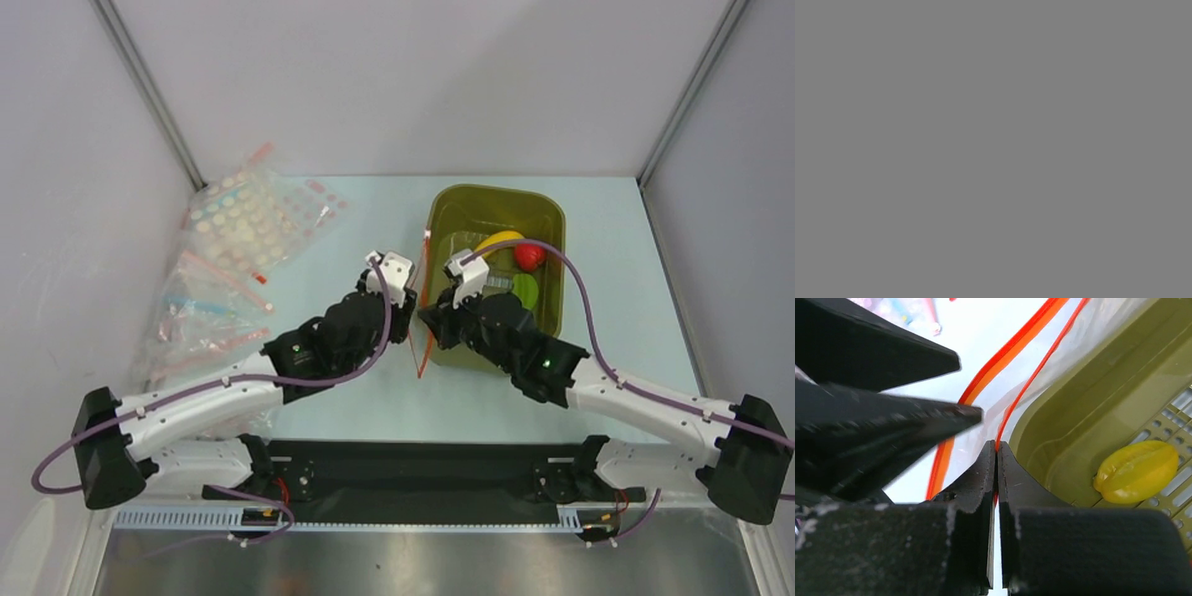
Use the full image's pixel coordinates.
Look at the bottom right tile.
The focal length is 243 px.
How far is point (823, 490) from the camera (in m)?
0.091
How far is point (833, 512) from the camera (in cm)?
3.8
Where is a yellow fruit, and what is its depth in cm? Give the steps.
Position in the image: (1136, 472)
Endpoints: (1124, 447), (1149, 497)
Span in pixels = sqrt((1149 - 1124)^2 + (497 - 447)^2) = 56 px
Physical span: about 5.6 cm
Distance from the camera = focal length * physical span / span in pixels = 243 * 5.6 / 56 = 24.3 cm
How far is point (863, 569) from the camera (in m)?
0.036
